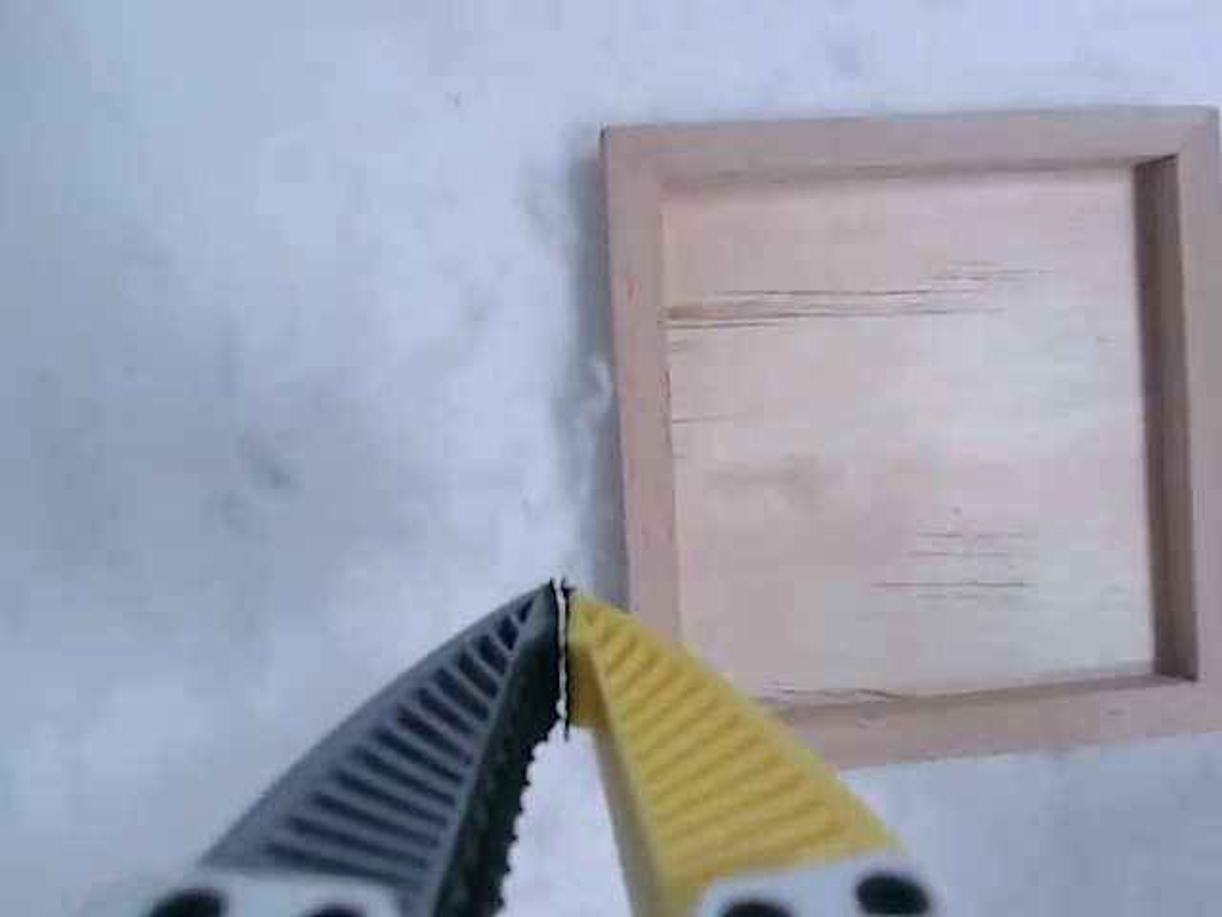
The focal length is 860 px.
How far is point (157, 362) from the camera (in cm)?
16.6
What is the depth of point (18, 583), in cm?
16.5
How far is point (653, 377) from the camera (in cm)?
17.1
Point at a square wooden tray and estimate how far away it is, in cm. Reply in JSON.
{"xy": [919, 344], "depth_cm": 17.5}
